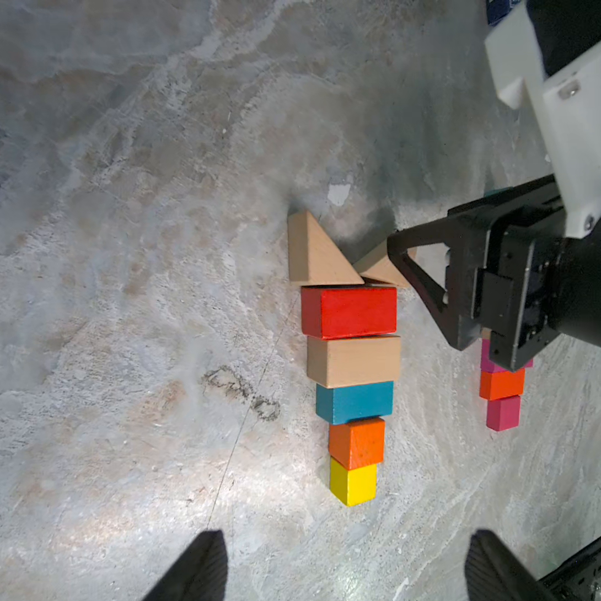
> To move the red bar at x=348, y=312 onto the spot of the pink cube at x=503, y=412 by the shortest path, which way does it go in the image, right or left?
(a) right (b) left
a
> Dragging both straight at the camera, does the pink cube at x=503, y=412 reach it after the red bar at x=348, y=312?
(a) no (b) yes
b
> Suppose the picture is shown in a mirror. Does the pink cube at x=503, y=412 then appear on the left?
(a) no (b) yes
b
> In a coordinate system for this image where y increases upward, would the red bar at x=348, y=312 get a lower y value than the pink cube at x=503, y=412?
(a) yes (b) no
b
